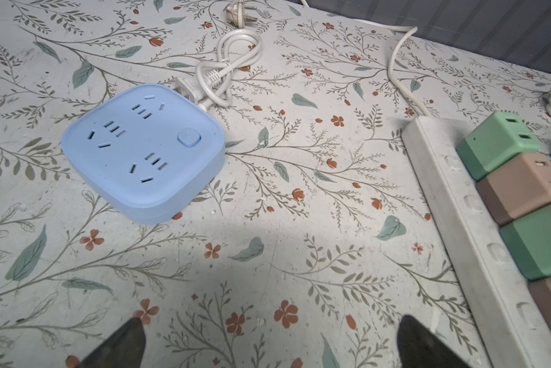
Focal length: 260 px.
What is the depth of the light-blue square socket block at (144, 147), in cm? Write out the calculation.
Actual span ≈ 9.8 cm
Opposite edges: (100, 194), (189, 101)
Span in the image = sqrt((189 - 100)^2 + (194 - 101)^2) = 129 px
Depth = focal length * actual span / span in the image = 260 * 9.8 / 129 = 19.8 cm
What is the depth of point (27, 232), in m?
0.174
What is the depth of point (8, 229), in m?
0.173
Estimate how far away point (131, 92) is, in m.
0.213
